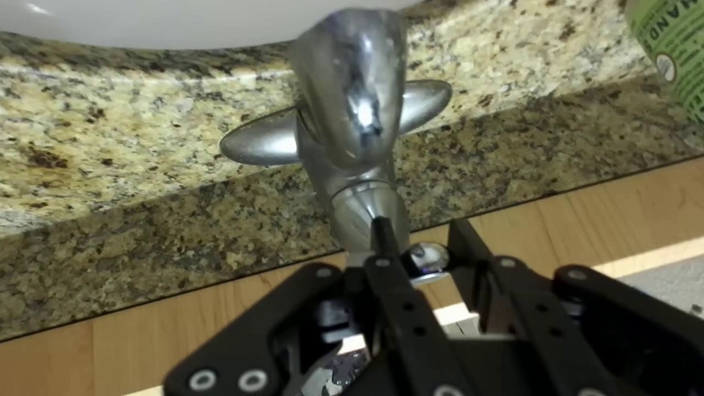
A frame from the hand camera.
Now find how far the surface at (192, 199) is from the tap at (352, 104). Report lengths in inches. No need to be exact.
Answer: 8 in.
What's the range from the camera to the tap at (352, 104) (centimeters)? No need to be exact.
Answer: 14 cm.
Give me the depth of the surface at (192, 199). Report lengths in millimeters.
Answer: 312 mm.
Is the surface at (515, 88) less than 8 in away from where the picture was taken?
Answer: No.
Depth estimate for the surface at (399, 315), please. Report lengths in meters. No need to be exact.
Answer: 0.09 m.
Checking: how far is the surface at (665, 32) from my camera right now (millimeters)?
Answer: 209 mm.
